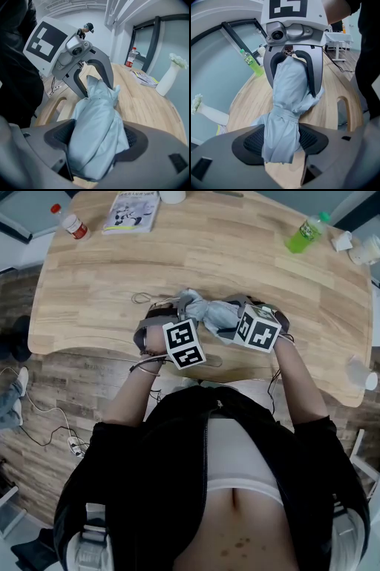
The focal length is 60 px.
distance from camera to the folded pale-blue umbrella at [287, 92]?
98 mm.

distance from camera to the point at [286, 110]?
109 mm.

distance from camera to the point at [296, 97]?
100 mm.

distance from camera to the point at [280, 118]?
102 mm.

